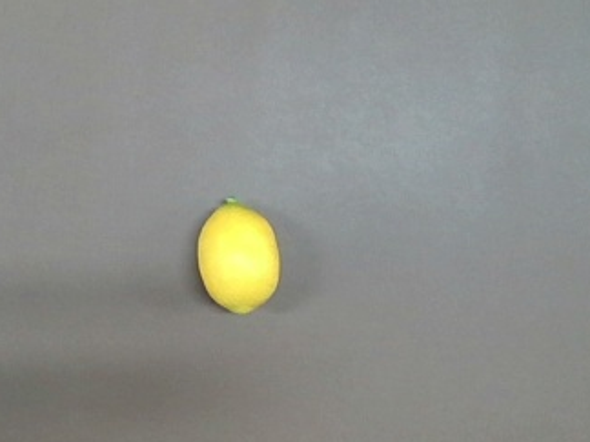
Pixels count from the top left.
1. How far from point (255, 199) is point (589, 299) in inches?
11.4
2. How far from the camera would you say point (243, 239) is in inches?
21.3
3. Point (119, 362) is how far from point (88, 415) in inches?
2.1
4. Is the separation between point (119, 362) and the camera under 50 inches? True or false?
True
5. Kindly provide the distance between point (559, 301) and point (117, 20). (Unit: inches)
17.0
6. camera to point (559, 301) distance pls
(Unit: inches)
23.8
